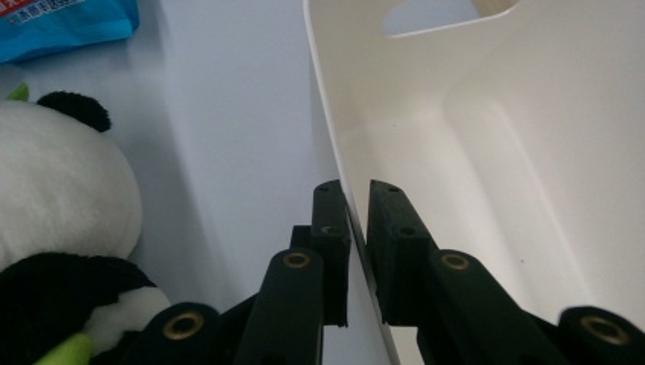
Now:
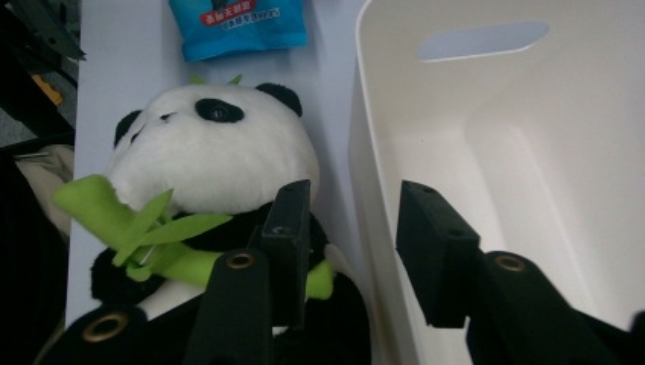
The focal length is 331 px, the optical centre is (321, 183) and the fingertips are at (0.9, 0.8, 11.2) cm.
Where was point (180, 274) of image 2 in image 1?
out of view
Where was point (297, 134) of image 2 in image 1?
[81, 159]
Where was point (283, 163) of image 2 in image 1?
[43, 205]
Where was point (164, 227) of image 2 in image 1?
out of view
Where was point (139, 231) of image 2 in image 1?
out of view
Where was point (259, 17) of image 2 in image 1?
[60, 4]
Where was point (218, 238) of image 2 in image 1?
out of view
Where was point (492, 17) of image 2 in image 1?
out of view
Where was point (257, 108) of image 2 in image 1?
[9, 133]
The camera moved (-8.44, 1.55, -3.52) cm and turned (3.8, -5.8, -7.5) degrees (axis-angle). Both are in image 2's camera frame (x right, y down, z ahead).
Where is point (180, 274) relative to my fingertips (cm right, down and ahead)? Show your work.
Match in image 1: out of view, so can't triangulate
Depth by eye ≈ 14.9 cm
Right of the camera = (x − centre x) × depth / focal length = (180 − 321) × 14.9 / 331 = -6.3 cm
Down from the camera = (y − centre y) × depth / focal length = (274 − 183) × 14.9 / 331 = 4.1 cm
From the fingertips = (right, down, depth) − fingertips = (-6.3, 4.1, 14.9) − (0.9, 0.8, 11.2) = (-7.2, 3.3, 3.7) cm
Between the fingers? no
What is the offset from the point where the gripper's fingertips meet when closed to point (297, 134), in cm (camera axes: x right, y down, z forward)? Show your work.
Match in image 1: (81, 159)
Lens distortion: small
Without the rotation = (81, 159) rotated by (-3.8, 5.8, 7.5) degrees = (133, 155)
Disparity in x = 133 − 297 = -164 px
Pixels from centre = 133 − 321 = -188 px
Depth = (focal length × move right − pixels from centre × move ahead) / disparity = (331 × (-8.44) − (-188) × (-3.52)) / (-164) = (-2793.64 − 661.76) / (-164) = -3455.4 / (-164) = 21.1 cm
Right of the camera = (x − centre x) × depth / focal length = (297 − 321) × 21.1 / 331 = -1.5 cm
Down from the camera = (y − centre y) × depth / focal length = (134 − 183) × 21.1 / 331 = -3.1 cm
From the fingertips = (right, down, depth) − fingertips = (-1.5, -3.1, 21.1) − (0.9, 0.8, 11.2) = (-2.4, -3.9, 9.9) cm
Between the fingers? no
